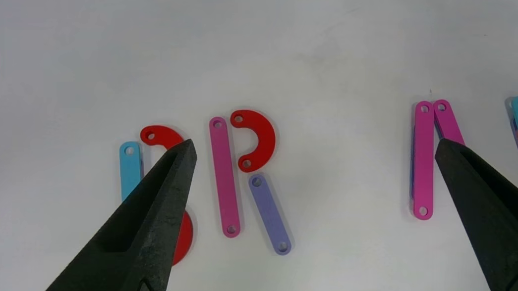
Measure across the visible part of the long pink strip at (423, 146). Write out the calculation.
Physical span ≈ 13.0 cm
Opposite edges: (422, 219), (424, 101)
Span in pixels = √((424 - 422)² + (219 - 101)²) = 118 px
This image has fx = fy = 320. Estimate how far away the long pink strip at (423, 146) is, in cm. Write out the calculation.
Distance from the camera = focal length · physical span / span in pixels = 320 · 13.0 / 118 = 35.3 cm
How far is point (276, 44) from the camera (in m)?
0.38
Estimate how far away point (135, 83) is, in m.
0.36
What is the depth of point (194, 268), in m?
0.32
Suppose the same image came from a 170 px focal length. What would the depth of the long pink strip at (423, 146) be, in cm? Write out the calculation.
Distance from the camera = focal length · physical span / span in pixels = 170 · 13.0 / 118 = 18.7 cm
